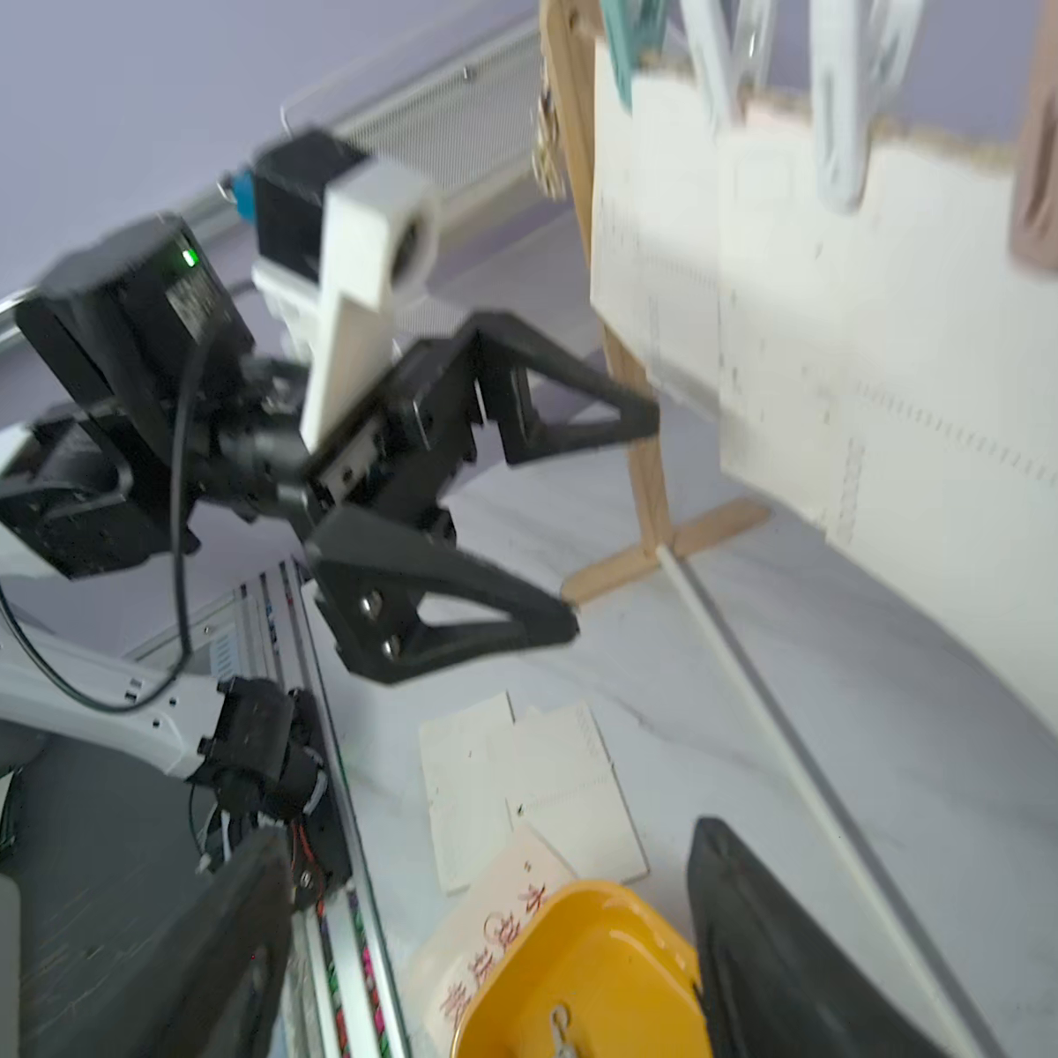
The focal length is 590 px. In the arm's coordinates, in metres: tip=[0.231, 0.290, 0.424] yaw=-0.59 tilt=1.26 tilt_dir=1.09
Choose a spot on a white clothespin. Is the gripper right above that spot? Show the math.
White clothespin: pixel (870, 63)
Going straight down, the gripper lands: below the picture
Error right in the picture: about 0.118 m
Error up in the picture: about 0.158 m
Picture right, in the arm's axes = (cos(yaw), sin(yaw)) = (cos(-0.59), sin(-0.59)) = (0.831, -0.556)
Picture up, in the arm's axes = (-sin(yaw), cos(yaw)) = (0.556, 0.831)
Move = error right * picture right + error up * picture up = 0.118 * (0.831, -0.556) + 0.158 * (0.556, 0.831) = (0.186, 0.066) m
Goal = tip + move = (0.231, 0.290) + (0.186, 0.066) = (0.417, 0.356) m
Length of the move = sqrt(0.186^2 + 0.066^2) = 0.197 m
Lined up (within 0.02 m)? 0.197 >= 0.02, so no
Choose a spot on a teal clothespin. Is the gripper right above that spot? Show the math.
Teal clothespin: pixel (629, 41)
Going straight down, the gripper lands: below the picture
Error right in the picture: about 0.073 m
Error up in the picture: about 0.265 m
Picture right, in the arm's axes = (cos(yaw), sin(yaw)) = (cos(-0.59), sin(-0.59)) = (0.831, -0.556)
Picture up, in the arm's axes = (-sin(yaw), cos(yaw)) = (0.556, 0.831)
Move = error right * picture right + error up * picture up = 0.073 * (0.831, -0.556) + 0.265 * (0.556, 0.831) = (0.208, 0.180) m
Goal = tip + move = (0.231, 0.290) + (0.208, 0.180) = (0.439, 0.470) m
Length of the move = sqrt(0.208^2 + 0.180^2) = 0.275 m
Lined up (within 0.02 m)? 0.275 >= 0.02, so no
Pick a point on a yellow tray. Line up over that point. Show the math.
Yellow tray: pixel (599, 957)
Going straight down, the gripper lands: below the picture
Error right in the picture: about -0.041 m
Error up in the picture: about 0.059 m
Picture right, in the arm's axes = (cos(yaw), sin(yaw)) = (cos(-0.59), sin(-0.59)) = (0.831, -0.556)
Picture up, in the arm's axes = (-sin(yaw), cos(yaw)) = (0.556, 0.831)
Move = error right * picture right + error up * picture up = -0.041 * (0.831, -0.556) + 0.059 * (0.556, 0.831) = (-0.001, 0.072) m
Goal = tip + move = (0.231, 0.290) + (-0.001, 0.072) = (0.230, 0.362) m
Length of the move = sqrt((-0.001)^2 + 0.072^2) = 0.072 m
Lined up before the move (within 0.02 m)? 0.072 >= 0.02, so no
